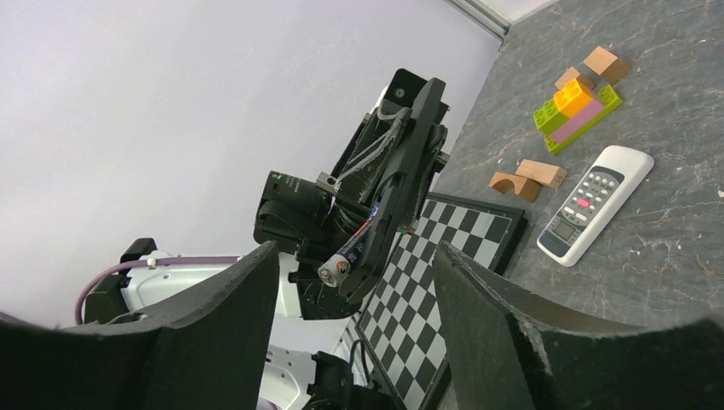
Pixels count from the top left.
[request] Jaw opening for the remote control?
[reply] roughly 0.05 m
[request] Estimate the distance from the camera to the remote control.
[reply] Around 0.36 m.
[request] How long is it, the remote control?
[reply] It's 0.13 m long.
